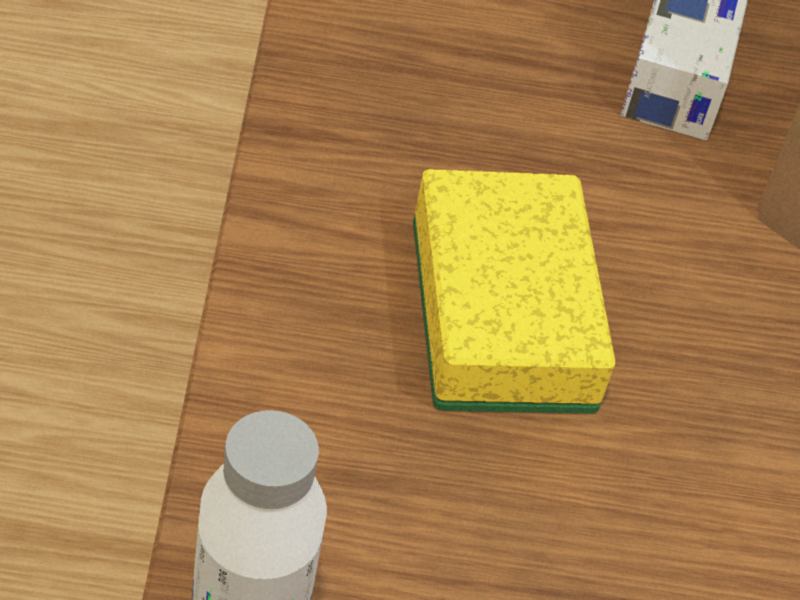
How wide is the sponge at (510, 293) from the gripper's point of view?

Roughly 7.4 cm.

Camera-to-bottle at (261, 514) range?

Roughly 59.6 cm.

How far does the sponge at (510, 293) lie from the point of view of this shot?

Roughly 75.5 cm.

